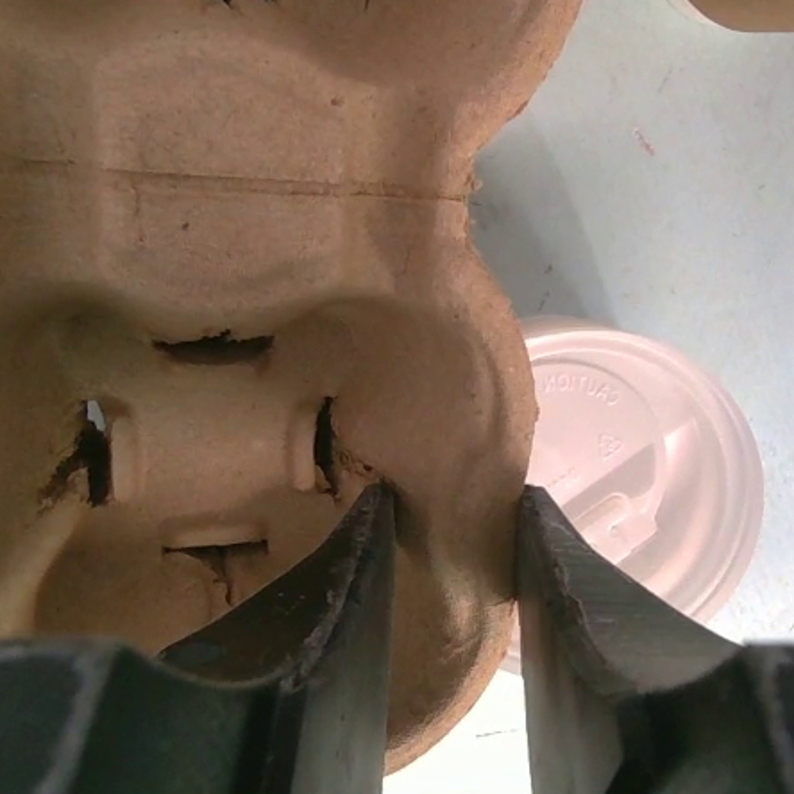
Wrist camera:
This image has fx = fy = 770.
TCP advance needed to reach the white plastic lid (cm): 4
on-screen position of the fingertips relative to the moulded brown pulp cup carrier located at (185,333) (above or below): below
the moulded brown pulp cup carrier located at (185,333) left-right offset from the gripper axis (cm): left 4
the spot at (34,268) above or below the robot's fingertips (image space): above
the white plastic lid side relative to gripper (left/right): right
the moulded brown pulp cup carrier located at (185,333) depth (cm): 12
